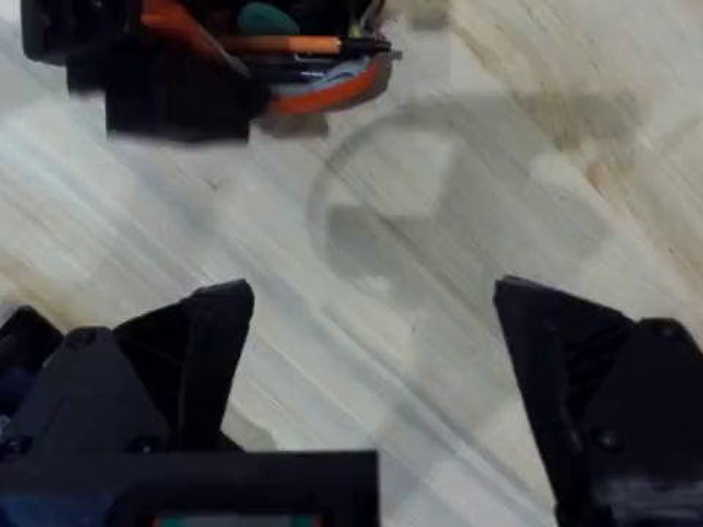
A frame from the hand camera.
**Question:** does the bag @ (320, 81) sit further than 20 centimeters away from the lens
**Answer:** yes

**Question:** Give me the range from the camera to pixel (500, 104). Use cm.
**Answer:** 39.3 centimeters

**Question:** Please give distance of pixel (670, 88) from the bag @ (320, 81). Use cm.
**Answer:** 25.3 centimeters

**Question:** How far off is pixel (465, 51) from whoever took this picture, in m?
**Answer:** 0.384 meters

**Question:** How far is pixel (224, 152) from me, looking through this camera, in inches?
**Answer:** 16.6 inches

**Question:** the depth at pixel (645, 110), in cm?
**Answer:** 38.4 centimeters

